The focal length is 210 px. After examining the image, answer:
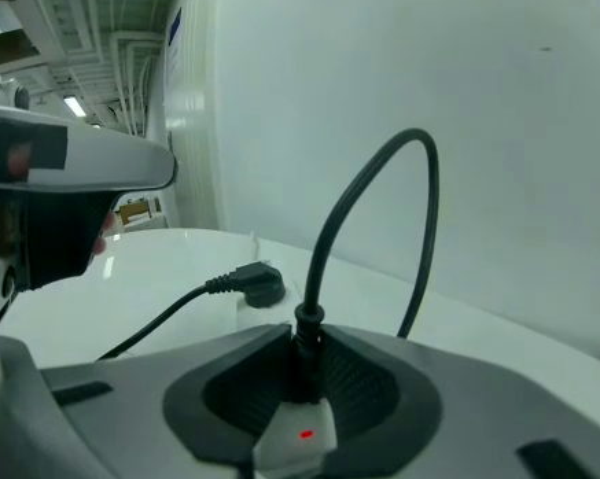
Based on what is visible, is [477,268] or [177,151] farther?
[177,151]

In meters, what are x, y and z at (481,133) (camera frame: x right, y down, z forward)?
(0.155, -0.088, 0.129)

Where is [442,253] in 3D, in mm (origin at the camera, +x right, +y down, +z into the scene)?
(143, 16, 183)

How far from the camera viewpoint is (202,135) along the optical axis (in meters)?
0.64

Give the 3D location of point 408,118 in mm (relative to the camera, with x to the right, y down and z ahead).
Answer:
(109, -121, 174)

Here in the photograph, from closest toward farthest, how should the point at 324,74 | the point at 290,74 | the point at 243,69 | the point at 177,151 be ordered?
the point at 324,74, the point at 290,74, the point at 243,69, the point at 177,151

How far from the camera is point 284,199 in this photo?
0.36 metres

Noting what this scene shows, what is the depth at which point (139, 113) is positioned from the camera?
179.8 cm

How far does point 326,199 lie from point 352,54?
19.6 cm

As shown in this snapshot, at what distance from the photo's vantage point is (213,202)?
65.7 cm

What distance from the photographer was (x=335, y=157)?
0.846 feet

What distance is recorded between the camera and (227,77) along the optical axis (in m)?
0.45

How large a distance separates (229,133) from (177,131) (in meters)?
0.69

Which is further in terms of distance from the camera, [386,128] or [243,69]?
[243,69]

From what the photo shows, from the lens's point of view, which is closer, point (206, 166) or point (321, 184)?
point (321, 184)

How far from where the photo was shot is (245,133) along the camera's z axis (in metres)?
0.43

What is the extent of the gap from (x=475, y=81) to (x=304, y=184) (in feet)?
0.83

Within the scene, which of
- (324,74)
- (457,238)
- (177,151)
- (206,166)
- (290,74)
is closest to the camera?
(457,238)

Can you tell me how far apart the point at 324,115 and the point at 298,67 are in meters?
0.11

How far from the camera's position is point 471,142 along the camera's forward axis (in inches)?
5.40

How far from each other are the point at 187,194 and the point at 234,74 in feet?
2.17

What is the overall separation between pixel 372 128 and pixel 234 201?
41.7 centimetres

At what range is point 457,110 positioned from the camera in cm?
13.7
